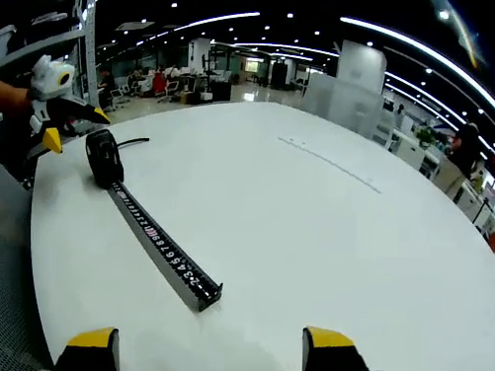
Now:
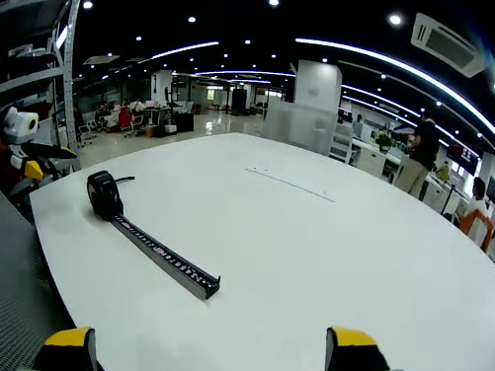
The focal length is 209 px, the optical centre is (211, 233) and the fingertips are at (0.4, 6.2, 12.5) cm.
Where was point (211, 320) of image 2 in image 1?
[204, 337]
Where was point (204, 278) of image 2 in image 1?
[200, 281]
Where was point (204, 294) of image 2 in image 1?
[198, 305]
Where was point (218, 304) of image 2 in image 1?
[215, 318]
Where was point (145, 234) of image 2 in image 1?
[140, 207]
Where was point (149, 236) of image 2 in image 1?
[144, 210]
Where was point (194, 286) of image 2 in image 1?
[186, 290]
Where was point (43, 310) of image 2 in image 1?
[21, 304]
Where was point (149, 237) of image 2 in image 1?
[144, 212]
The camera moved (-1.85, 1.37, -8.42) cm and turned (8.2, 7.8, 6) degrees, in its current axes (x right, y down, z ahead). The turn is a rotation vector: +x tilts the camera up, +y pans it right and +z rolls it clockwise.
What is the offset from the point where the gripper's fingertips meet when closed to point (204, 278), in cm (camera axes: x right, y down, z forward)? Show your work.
Same point in image 1: (200, 281)
Lens distortion: small
With the camera's turn undone = (200, 281) rotated by (-8.2, -7.8, -6) degrees = (177, 317)
Disparity in y = 317 - 278 = 39 px
Pixels from centre = 317 - 233 = 84 px
Depth = (focal length · move down - pixels from centre · move ahead) / disparity = (209 · 1.37 - 84 · (-8.42)) / 39 = (286.33 - (-707.28)) / 39 = 993.61 / 39 = 25.5 cm
Right of the camera = (x - centre x) · depth / focal length = (204 - 211) · 25.5 / 209 = -0.9 cm
Down from the camera = (y - centre y) · depth / focal length = (278 - 233) · 25.5 / 209 = 5.5 cm
Offset = (right, down, depth) - fingertips = (-0.9, 5.5, 25.5) - (0.4, 6.2, 12.5) = (-1.3, -0.7, 13.0) cm
Would closing now pinch that exact spot? no
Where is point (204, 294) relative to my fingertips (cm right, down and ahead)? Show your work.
Same point in image 1: (198, 305)
Lens distortion: small
With the camera's turn undone = (198, 305) rotated by (-8.2, -7.8, -6) degrees = (177, 345)
Disparity in y = 345 - 294 = 51 px
Pixels from centre = 345 - 233 = 112 px
Depth = (focal length · move down - pixels from centre · move ahead) / disparity = (209 · 1.37 - 112 · (-8.42)) / 51 = (286.33 - (-943.04)) / 51 = 1229.37 / 51 = 24.1 cm
Right of the camera ≈ -0.8 cm
Down from the camera ≈ 7.3 cm
Offset = (right, down, depth) - fingertips = (-0.8, 7.3, 24.1) - (0.4, 6.2, 12.5) = (-1.2, 1.1, 11.6) cm
Would closing now pinch that exact spot? no
